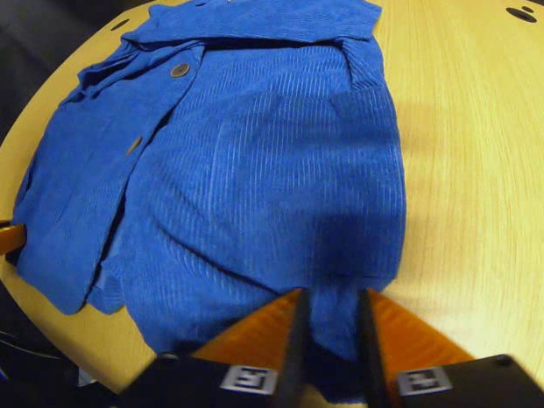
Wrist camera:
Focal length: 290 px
How much distance separates the camera from the spot at pixel (441, 82)? Reply in plain English.
It's 19.5 cm away.
At what distance from the camera does the spot at pixel (94, 269) appear? Reply in plain English.
Maybe 18.2 cm.
Between the spot at pixel (94, 269) and the spot at pixel (261, 181), what's the distance? Reply in plain English.
It's about 15.5 cm.
What's the camera depth reading for the spot at pixel (218, 181)? Reply in plain English.
Around 18.8 cm.
depth of the spot at pixel (261, 181) relative to the spot at pixel (438, 293), how much more
Reply in plain English.
About 4.4 cm.
Depth-wise, the spot at pixel (343, 366) or the spot at pixel (259, 373): which comes first? Reply in plain English.
Closer: the spot at pixel (259, 373)
